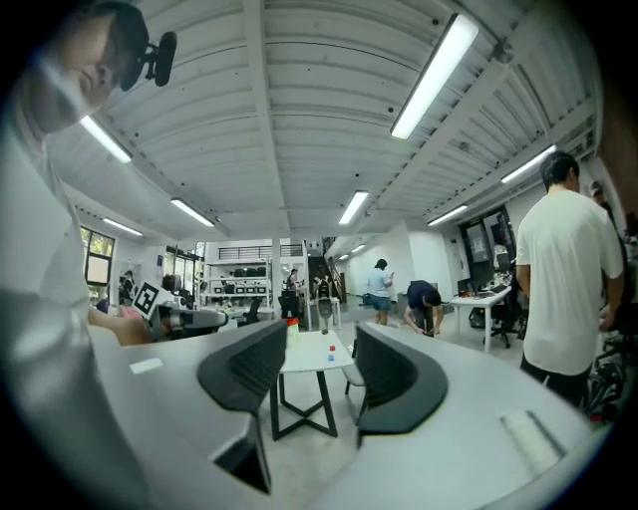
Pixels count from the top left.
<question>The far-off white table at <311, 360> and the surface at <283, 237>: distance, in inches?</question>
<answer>About 153 in.</answer>
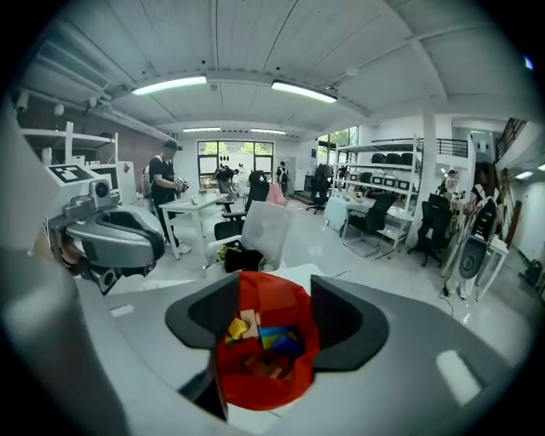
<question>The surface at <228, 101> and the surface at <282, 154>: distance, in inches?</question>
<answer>About 138 in.</answer>
